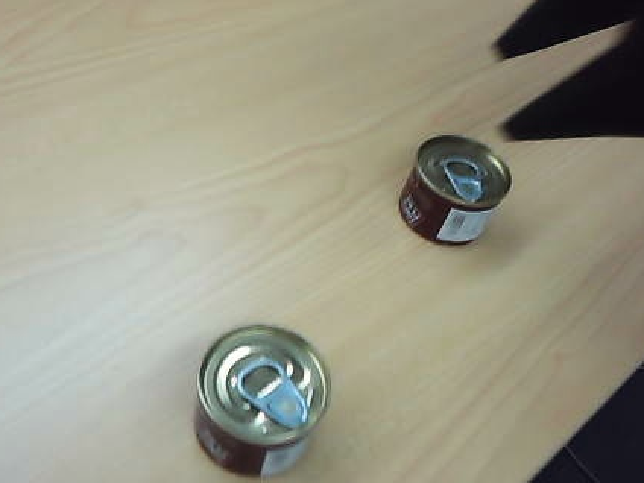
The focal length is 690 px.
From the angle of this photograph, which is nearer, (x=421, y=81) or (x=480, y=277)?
(x=480, y=277)

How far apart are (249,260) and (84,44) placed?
0.694ft

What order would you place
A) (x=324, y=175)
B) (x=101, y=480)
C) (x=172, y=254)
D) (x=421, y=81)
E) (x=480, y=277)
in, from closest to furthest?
(x=101, y=480), (x=172, y=254), (x=480, y=277), (x=324, y=175), (x=421, y=81)

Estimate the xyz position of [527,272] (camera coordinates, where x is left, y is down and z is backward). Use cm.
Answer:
(-12.0, 1.8, -41.0)

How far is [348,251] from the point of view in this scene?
393 millimetres

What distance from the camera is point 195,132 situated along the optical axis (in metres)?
0.432

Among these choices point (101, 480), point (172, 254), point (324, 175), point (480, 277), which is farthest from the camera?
point (324, 175)

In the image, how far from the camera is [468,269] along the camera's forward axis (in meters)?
0.402

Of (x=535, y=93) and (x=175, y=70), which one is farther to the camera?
(x=535, y=93)

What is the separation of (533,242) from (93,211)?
0.260 metres

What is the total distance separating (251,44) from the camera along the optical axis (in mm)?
506

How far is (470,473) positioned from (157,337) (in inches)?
6.28

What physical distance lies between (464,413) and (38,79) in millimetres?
326

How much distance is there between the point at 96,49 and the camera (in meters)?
0.467

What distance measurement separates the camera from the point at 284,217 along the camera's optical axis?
1.310ft

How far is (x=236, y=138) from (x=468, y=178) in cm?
14.5

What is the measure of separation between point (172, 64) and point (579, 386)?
325 millimetres

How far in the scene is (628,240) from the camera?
1.463ft

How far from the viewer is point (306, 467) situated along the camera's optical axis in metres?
0.301

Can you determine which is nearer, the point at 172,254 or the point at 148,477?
the point at 148,477

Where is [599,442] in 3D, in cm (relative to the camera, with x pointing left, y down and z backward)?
(-50.1, 36.5, -127.1)

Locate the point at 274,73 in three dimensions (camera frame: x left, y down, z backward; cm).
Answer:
(3.4, -11.8, -48.9)

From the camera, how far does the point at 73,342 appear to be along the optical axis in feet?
1.042
